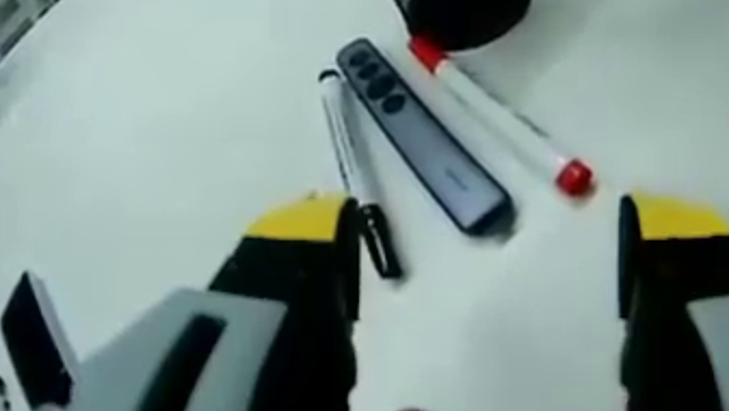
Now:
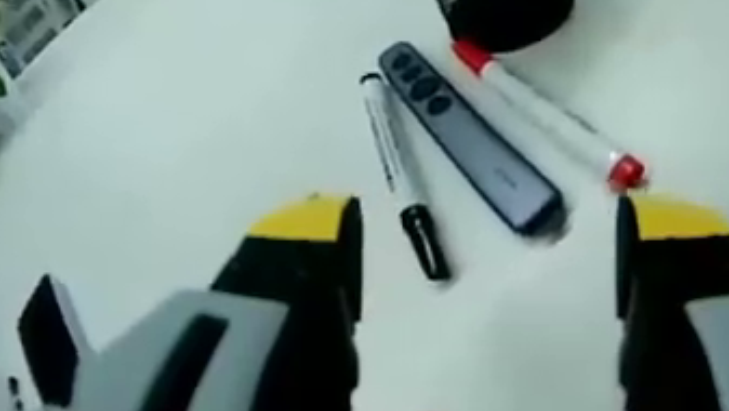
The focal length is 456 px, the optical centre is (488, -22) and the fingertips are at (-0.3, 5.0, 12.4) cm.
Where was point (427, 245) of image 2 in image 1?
[379, 244]
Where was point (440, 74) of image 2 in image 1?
[396, 72]
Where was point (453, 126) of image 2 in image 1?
[406, 125]
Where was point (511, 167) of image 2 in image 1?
[461, 168]
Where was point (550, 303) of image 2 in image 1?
[505, 303]
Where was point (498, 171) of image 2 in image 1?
[449, 172]
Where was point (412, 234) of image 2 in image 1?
[365, 234]
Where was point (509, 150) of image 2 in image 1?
[460, 151]
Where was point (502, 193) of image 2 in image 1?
[453, 194]
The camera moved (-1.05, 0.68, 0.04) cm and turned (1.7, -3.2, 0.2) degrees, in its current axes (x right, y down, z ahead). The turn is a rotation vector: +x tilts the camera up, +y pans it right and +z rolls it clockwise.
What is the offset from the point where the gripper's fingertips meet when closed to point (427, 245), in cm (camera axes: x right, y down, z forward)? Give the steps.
Match in image 1: (379, 244)
Lens distortion: too large to triangulate
Estimated depth: about 15.7 cm
Right of the camera: about -2.4 cm
Down from the camera: about 10.5 cm
From the fingertips = (right, down, depth) - fingertips = (-2.4, 10.5, 15.7) - (-0.3, 5.0, 12.4) = (-2.1, 5.5, 3.3) cm
Would the fingertips close on that exact spot? no
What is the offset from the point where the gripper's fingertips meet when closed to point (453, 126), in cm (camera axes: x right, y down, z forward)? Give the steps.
Match in image 1: (406, 125)
Lens distortion: too large to triangulate
Estimated depth: about 20.4 cm
Right of the camera: about -1.6 cm
Down from the camera: about 6.9 cm
From the fingertips = (right, down, depth) - fingertips = (-1.6, 6.9, 20.4) - (-0.3, 5.0, 12.4) = (-1.3, 1.9, 8.0) cm
Would the fingertips close on that exact spot? no
